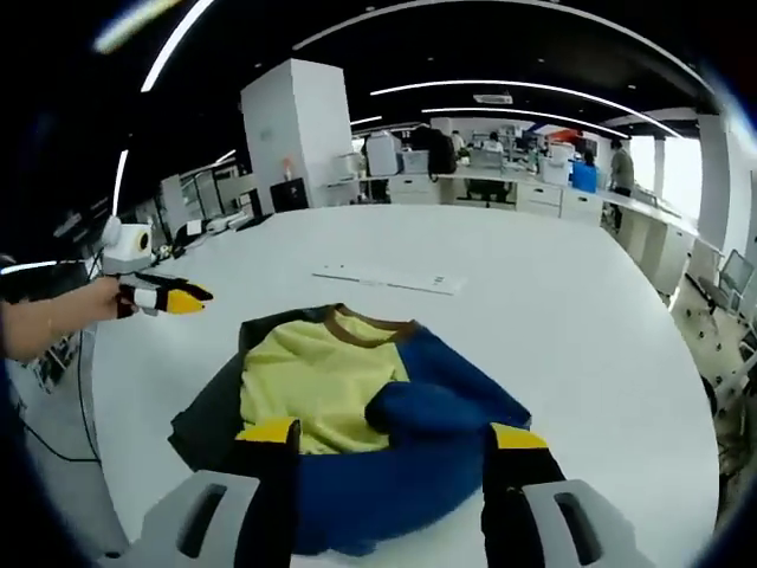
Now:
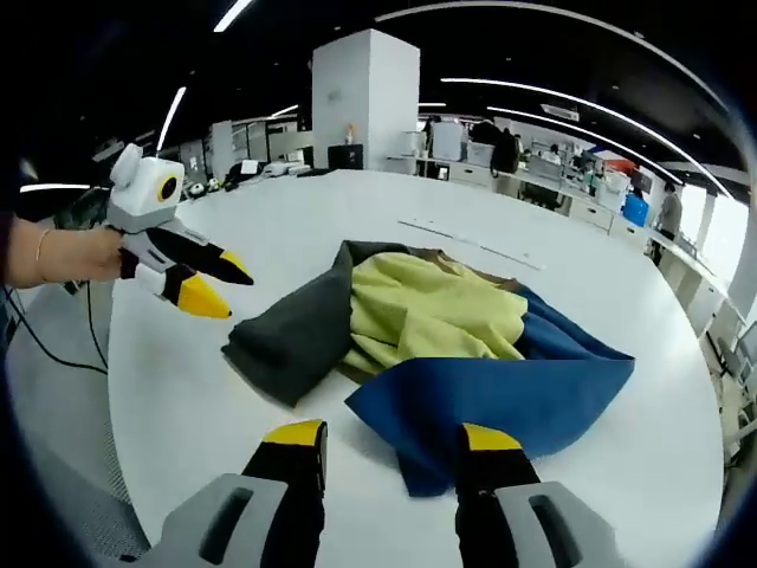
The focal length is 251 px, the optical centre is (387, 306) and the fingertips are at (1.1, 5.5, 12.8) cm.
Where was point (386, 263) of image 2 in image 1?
[282, 335]
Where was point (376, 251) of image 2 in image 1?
[274, 325]
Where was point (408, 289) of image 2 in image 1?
[299, 361]
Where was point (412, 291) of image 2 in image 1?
[300, 364]
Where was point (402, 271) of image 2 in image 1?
[294, 343]
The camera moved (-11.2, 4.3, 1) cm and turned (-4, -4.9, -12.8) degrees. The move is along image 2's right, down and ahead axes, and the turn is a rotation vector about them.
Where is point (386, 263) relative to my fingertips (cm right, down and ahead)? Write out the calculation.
Same point in image 1: (282, 335)
Lens distortion: too large to triangulate
Estimated depth ≈ 28.2 cm
Right of the camera = (x - centre x) × depth / focal length = (386 - 387) × 28.2 / 251 = -0.1 cm
Down from the camera = (y - centre y) × depth / focal length = (263 - 306) × 28.2 / 251 = -4.8 cm
From the fingertips = (right, down, depth) - fingertips = (-0.1, -4.8, 28.2) - (1.1, 5.5, 12.8) = (-1.2, -10.3, 15.4) cm
Between the fingers? no
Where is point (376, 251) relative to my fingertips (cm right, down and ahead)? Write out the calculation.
Same point in image 1: (274, 325)
Lens distortion: too large to triangulate
Estimated depth ≈ 32.2 cm
Right of the camera = (x - centre x) × depth / focal length = (376 - 387) × 32.2 / 251 = -1.4 cm
Down from the camera = (y - centre y) × depth / focal length = (251 - 306) × 32.2 / 251 = -7.1 cm
From the fingertips = (right, down, depth) - fingertips = (-1.4, -7.1, 32.2) - (1.1, 5.5, 12.8) = (-2.5, -12.6, 19.4) cm
Between the fingers? no
